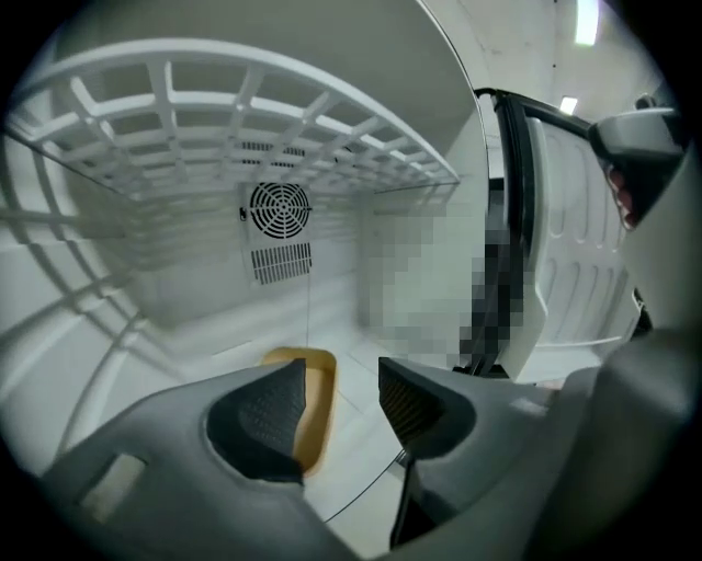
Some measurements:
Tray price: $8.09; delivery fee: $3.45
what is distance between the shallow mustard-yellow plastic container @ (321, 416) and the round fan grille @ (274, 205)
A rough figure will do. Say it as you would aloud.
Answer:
ten inches
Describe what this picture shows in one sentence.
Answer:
A gripper with two dark-padded fingers reaches into an open white fridge that has a rack at the top and a yellow tray at the bottom.
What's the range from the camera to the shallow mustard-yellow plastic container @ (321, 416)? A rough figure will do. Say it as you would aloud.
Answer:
six inches
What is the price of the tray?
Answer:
The tray costs $8.09.
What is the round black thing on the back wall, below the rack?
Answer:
A fan grille
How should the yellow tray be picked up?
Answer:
Grip it gently by its rim and keep it level as you lift it.
